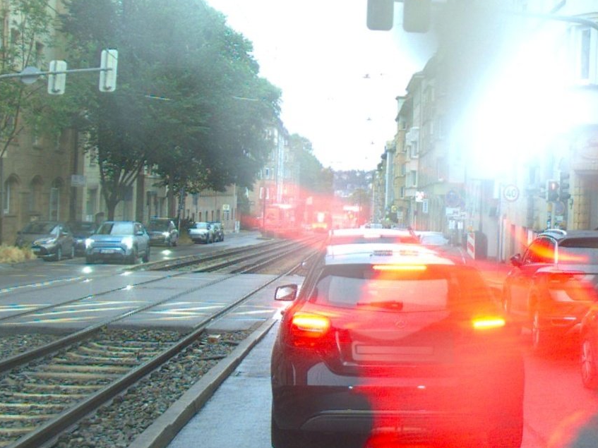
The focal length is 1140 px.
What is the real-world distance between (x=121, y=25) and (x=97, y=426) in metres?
51.5

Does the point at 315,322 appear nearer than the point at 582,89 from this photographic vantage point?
Yes

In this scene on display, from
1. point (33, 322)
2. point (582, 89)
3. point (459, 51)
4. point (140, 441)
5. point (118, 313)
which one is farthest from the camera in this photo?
point (459, 51)

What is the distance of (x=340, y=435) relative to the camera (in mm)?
7487

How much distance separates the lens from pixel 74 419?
30.1 feet

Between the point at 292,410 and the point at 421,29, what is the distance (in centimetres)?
1520

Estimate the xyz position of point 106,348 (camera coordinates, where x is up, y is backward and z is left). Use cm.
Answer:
(-162, -1582, 261)

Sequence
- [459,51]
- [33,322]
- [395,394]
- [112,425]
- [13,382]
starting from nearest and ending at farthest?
[395,394]
[112,425]
[13,382]
[33,322]
[459,51]

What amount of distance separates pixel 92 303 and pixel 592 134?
60.7 ft

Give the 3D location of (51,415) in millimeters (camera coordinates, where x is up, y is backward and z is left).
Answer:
(-1571, -10008, 2115)

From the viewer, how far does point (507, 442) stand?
7.56 metres

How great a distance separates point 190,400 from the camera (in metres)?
9.90

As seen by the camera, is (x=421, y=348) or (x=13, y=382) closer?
(x=421, y=348)

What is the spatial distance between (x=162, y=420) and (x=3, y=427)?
1539 mm

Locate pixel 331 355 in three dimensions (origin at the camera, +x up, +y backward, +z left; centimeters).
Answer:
(-84, -759, -22)

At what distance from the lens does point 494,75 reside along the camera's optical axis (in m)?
56.3

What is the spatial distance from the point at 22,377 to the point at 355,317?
600 cm

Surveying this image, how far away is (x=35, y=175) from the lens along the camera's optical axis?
57971 mm

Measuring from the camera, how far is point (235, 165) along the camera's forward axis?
78.0 m

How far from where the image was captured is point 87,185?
64.9 meters

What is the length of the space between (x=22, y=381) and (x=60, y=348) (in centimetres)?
245

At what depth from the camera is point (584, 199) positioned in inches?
1370

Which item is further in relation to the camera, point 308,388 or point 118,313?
point 118,313
